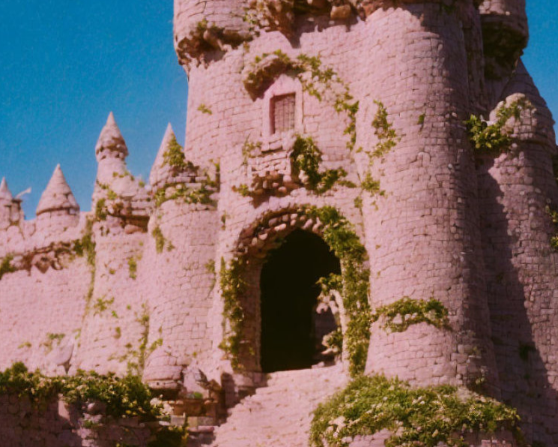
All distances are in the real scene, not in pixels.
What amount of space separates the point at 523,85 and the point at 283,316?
893 cm

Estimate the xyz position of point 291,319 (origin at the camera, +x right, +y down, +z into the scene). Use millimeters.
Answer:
(348, 2631, 41702)

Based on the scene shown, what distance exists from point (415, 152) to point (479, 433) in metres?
7.27

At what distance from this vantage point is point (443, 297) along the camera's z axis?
112 ft

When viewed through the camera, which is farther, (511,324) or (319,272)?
(319,272)

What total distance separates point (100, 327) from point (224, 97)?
688cm

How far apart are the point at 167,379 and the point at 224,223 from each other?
4.64 meters

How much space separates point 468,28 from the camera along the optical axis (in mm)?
38352

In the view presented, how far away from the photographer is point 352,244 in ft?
119

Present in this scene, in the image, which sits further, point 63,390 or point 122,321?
point 122,321

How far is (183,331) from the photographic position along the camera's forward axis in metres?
37.7

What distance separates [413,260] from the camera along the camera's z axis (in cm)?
3468

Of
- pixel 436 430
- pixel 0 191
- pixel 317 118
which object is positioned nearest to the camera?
pixel 436 430

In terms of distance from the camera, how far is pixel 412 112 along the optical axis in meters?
36.2

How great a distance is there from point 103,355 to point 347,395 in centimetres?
858

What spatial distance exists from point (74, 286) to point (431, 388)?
532 inches

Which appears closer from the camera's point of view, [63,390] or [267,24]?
[63,390]

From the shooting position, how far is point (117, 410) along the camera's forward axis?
34.5 m

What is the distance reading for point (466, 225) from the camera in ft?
116

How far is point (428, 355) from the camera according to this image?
33562mm

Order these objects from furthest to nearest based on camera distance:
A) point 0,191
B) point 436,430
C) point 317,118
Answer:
point 0,191 > point 317,118 > point 436,430

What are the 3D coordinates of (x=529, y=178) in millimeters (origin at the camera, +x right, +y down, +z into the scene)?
(6013, -1089, 36617)

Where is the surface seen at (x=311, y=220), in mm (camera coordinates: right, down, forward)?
(793, -83, 37559)
